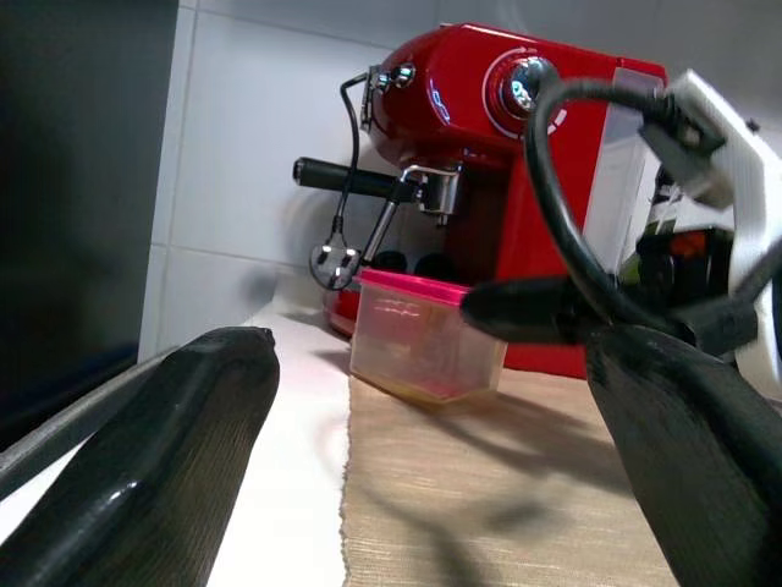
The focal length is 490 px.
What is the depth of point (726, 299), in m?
0.140
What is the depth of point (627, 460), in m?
0.090
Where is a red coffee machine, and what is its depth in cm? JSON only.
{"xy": [449, 100], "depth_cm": 40.7}
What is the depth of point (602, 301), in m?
0.109
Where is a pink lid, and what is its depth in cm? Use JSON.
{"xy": [433, 290], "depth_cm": 29.9}
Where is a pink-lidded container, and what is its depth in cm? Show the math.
Position in the image: (417, 349)
Edge pixels: (356, 328), (504, 353)
Size in the image = sqrt((504 - 356)**2 + (353 - 328)**2) = 150 px
Actual size ~ 9.7 cm
Distance from the camera = focal length * actual size / size in the image = 490 * 9.7 / 150 = 31.7 cm
